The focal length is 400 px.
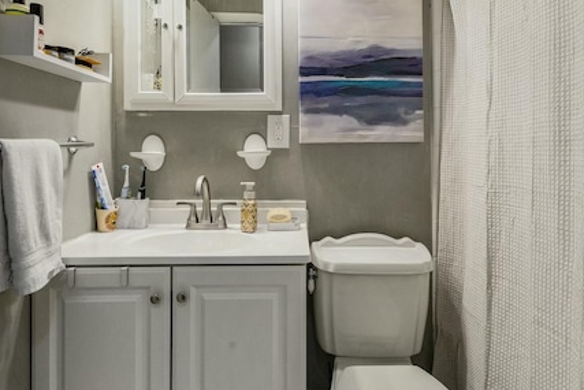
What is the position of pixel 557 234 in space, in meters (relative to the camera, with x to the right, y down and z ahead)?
(0.62, 0.09, 0.92)

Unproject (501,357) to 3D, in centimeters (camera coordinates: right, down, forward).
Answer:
(63, 48, 121)

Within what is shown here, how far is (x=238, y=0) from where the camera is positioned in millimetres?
1607

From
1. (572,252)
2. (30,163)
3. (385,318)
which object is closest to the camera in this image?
(572,252)

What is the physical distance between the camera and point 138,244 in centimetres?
150

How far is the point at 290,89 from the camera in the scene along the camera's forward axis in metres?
1.66

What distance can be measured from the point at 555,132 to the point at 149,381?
4.29 feet

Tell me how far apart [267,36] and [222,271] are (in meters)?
0.97

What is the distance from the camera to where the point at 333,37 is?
5.28ft

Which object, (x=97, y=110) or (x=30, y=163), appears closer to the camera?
(x=30, y=163)

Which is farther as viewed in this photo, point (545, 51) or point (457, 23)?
point (457, 23)

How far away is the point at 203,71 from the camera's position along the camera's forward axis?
1.63m

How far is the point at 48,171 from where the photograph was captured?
3.67 ft

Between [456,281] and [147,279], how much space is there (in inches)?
44.1

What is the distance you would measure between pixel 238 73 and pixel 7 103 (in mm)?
814

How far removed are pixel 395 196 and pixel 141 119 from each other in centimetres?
113

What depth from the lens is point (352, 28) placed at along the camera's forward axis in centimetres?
161

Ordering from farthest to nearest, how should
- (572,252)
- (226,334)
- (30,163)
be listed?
1. (226,334)
2. (30,163)
3. (572,252)

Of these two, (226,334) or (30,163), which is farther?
(226,334)

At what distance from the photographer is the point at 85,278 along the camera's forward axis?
1.24m

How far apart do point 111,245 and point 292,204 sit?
698mm

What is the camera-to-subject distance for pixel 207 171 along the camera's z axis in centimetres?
170

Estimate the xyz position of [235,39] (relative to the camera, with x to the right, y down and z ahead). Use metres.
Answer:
(-0.23, -0.66, 1.62)
